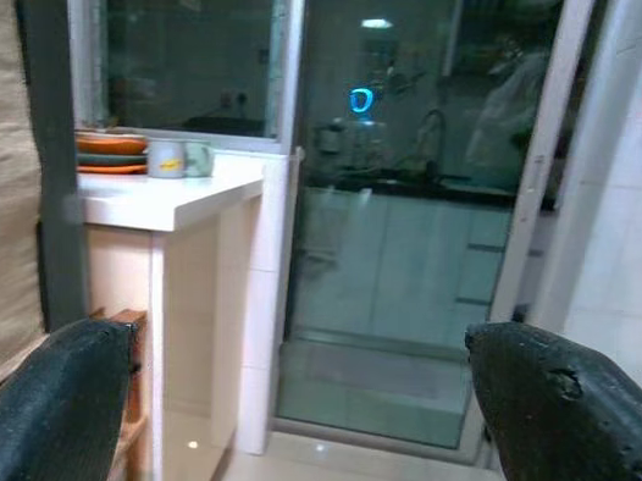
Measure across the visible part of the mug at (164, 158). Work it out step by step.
True span: about 7.4 cm
Endpoints: (148, 158), (184, 158)
Span in the image = 184 - 148 = 36 px
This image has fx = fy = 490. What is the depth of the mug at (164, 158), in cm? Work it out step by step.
Distance = focal length * true span / span in the image = 490 * 7.4 / 36 = 100.7 cm
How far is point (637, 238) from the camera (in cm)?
94.2
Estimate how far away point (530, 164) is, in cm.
102.2
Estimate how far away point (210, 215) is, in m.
0.823
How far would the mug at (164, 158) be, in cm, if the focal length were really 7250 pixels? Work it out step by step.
Distance = focal length * true span / span in the image = 7250 * 7.4 / 36 = 1490.3 cm
